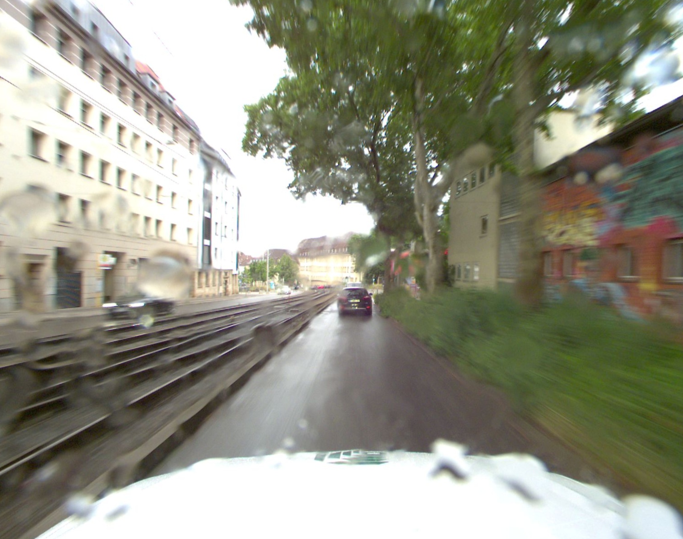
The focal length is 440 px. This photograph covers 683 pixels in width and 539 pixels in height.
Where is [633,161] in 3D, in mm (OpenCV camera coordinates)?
(6885, -2488, 10415)

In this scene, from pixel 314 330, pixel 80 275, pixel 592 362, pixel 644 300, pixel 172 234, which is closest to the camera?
pixel 592 362

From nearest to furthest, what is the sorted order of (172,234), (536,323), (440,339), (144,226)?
(536,323)
(440,339)
(144,226)
(172,234)

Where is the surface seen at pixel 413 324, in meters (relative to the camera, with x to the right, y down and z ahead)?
(1.93, 1.47, 11.78)

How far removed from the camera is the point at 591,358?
4.32 metres

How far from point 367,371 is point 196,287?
140 feet

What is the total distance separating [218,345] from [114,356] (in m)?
2.45

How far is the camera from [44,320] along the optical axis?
63.7 ft

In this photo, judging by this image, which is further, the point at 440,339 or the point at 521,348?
the point at 440,339

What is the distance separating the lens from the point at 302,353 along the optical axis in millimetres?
10183

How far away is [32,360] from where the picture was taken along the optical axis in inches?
322

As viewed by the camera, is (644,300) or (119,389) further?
(644,300)

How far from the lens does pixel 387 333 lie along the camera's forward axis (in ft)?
46.1

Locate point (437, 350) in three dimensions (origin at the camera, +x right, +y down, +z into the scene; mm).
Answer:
(1943, 1604, 8818)

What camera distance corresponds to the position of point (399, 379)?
23.6 feet

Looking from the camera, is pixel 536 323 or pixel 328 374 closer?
pixel 536 323

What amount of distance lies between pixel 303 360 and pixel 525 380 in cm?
533

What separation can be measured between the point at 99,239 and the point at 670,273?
29.7 metres

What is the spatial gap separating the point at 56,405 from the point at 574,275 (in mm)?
12922

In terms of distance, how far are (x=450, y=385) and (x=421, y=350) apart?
3573 millimetres

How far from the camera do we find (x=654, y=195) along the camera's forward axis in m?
9.66

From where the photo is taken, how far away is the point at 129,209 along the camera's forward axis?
32.7m

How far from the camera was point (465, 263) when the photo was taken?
30.1 meters
